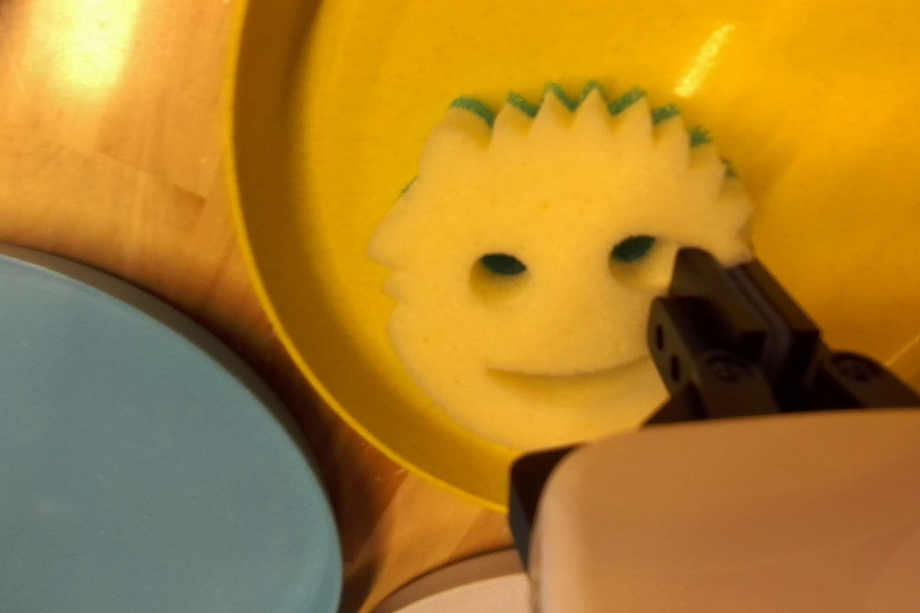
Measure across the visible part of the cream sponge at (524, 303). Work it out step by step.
Physical size ~ 10.1 cm
Endpoints: (455, 420), (646, 99)
Apparent size = sqrt((646 - 455)**2 + (420 - 99)**2) = 374 px
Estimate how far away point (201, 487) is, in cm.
24.3
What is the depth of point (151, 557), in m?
0.262
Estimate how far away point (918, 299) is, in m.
0.198
